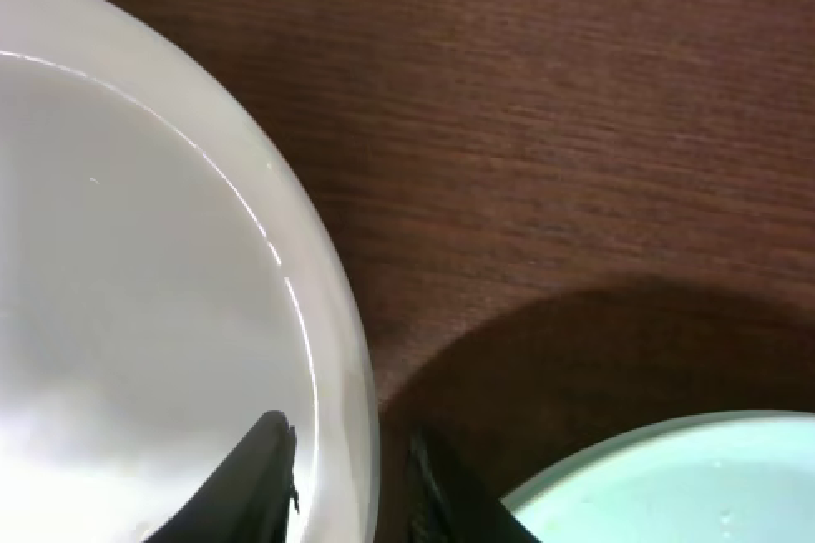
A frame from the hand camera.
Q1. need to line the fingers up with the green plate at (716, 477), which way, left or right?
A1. right

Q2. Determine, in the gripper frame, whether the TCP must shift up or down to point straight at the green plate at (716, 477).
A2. Down.

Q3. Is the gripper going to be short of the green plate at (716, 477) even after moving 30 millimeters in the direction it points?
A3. Nope.

